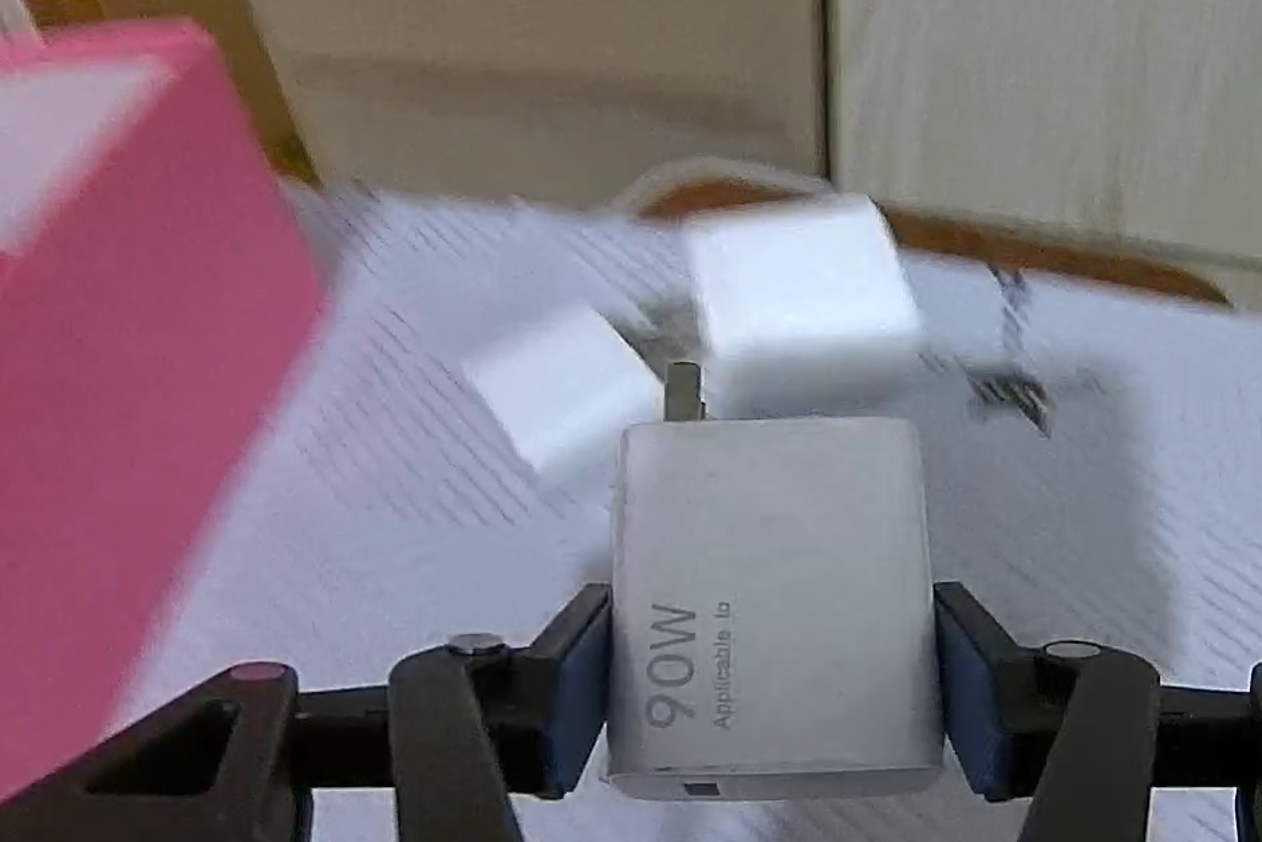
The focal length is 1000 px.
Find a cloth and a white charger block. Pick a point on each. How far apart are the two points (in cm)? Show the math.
Cloth: pixel (1186, 484), depth ≈ 25.5 cm
White charger block: pixel (807, 303), depth ≈ 26.6 cm
Gap across the image ≈ 11.5 cm
Depth gap = 26.6 - 25.5 = 1.1 cm
Total distance = √(gap across the image² + depth gap²) = √(11.5² + 1.1²) = 11.6 cm
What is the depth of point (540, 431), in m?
0.26
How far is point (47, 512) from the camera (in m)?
0.20
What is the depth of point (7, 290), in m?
0.18
